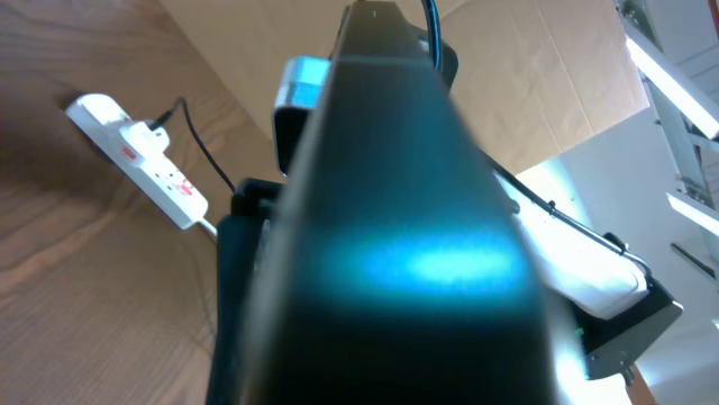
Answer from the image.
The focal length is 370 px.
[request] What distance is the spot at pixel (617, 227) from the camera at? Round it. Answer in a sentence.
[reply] The spot at pixel (617, 227) lies at roughly 3.5 meters from the camera.
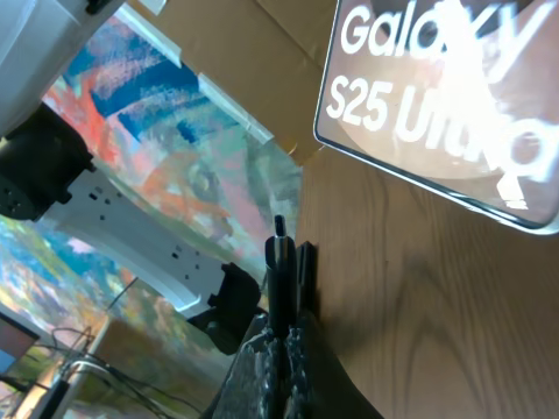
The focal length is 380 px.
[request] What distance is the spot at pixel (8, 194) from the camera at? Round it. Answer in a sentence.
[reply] The spot at pixel (8, 194) lies at roughly 0.3 meters from the camera.
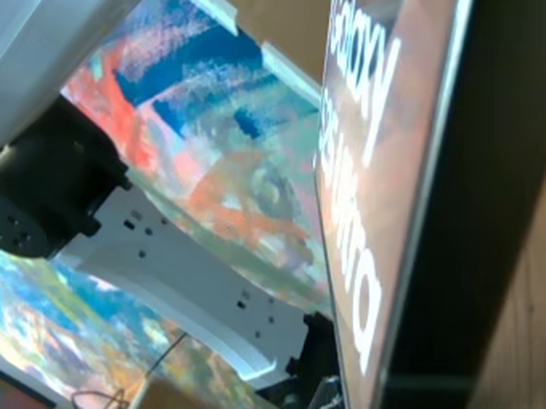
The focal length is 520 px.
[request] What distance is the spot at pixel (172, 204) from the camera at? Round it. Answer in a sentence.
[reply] The spot at pixel (172, 204) lies at roughly 1.2 meters from the camera.
